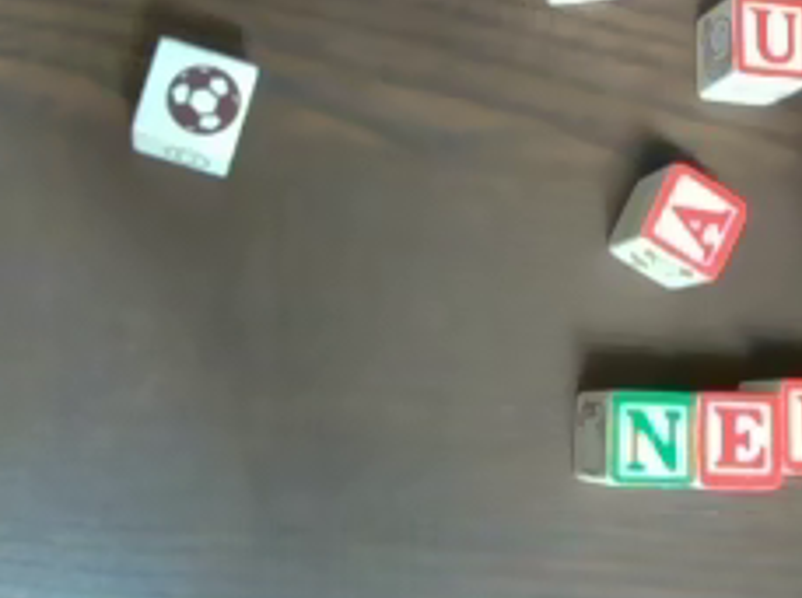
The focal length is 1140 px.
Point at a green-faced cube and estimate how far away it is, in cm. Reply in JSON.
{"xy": [635, 424], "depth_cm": 35.7}
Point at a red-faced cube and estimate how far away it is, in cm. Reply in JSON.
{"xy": [761, 26], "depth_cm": 38.9}
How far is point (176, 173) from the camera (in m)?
0.364
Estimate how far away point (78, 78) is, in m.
0.361
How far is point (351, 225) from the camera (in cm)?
37.5
